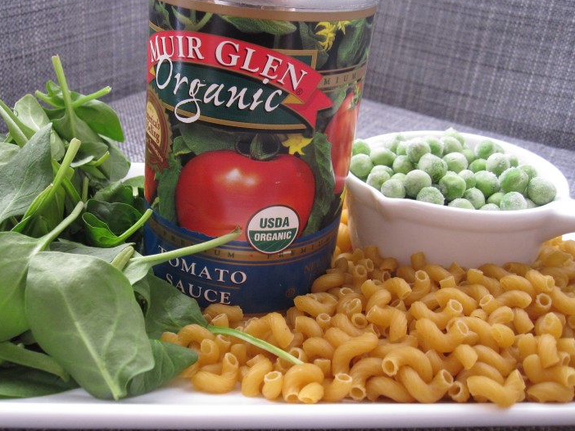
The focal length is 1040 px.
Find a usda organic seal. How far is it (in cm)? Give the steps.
Pixel: (273, 229)
Edges: (250, 242), (296, 215)
Size in pixels = sqrt((296 - 250)^2 + (242 - 215)^2) = 53 px
Actual size: about 1.8 cm
Depth = focal length * actual size / size in pixels = 1040 * 1.8 / 53 = 35.3 cm
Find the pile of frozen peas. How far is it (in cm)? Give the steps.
Pixel: (450, 172)
Edges: (353, 157), (554, 188)
Size in pixels = sqrt((554 - 353)^2 + (188 - 157)^2) = 203 px
Actual size: about 8.0 cm
Depth = focal length * actual size / size in pixels = 1040 * 8.0 / 203 = 41.0 cm
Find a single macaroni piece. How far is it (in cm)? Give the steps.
Pixel: (498, 389)
Edges: (468, 387), (523, 391)
Size in pixels = sqrt((523 - 468)^2 + (391 - 387)^2) = 55 px
Actual size: about 1.7 cm
Depth = focal length * actual size / size in pixels = 1040 * 1.7 / 55 = 32.1 cm
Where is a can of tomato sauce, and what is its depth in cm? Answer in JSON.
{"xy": [250, 123], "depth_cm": 34.1}
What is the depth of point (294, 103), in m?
0.341
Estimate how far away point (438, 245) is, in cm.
39.4
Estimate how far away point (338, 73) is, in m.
0.347
